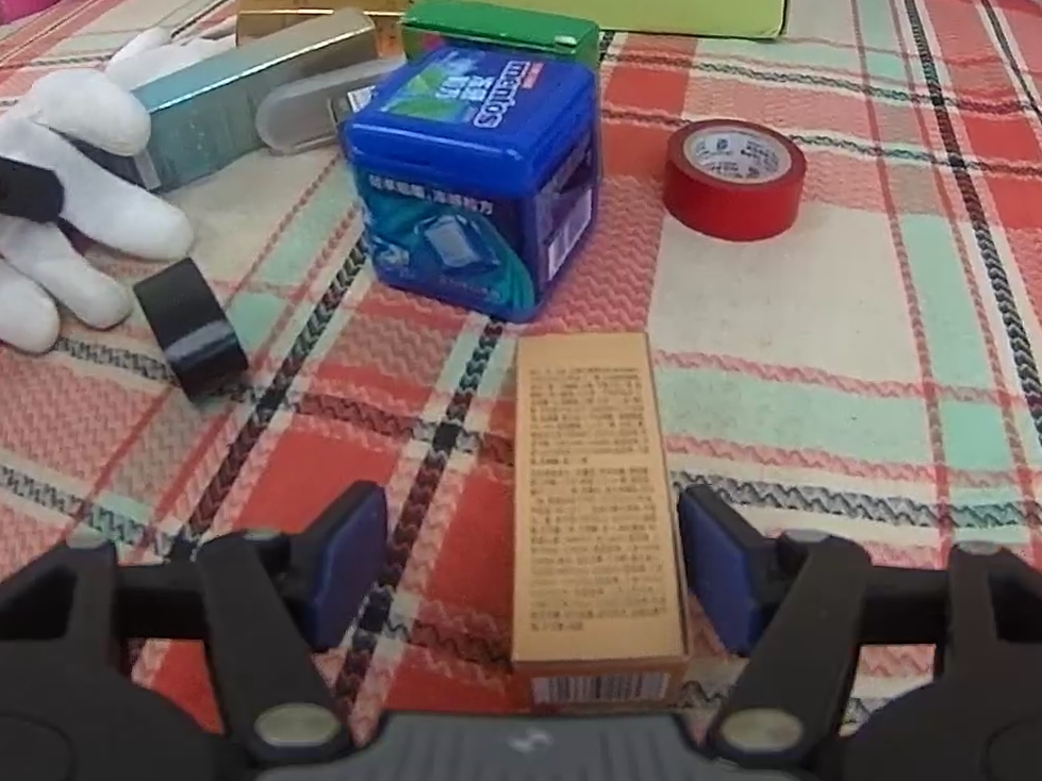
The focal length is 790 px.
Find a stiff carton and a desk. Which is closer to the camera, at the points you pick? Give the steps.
Stiff carton: at (595, 500), depth ≈ 13.1 cm
Desk: at (1005, 362), depth ≈ 19.7 cm
Comparison: 13.1 < 19.7
Answer: stiff carton
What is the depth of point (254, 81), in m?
0.282
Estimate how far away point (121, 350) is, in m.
0.220
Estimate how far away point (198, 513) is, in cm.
17.5
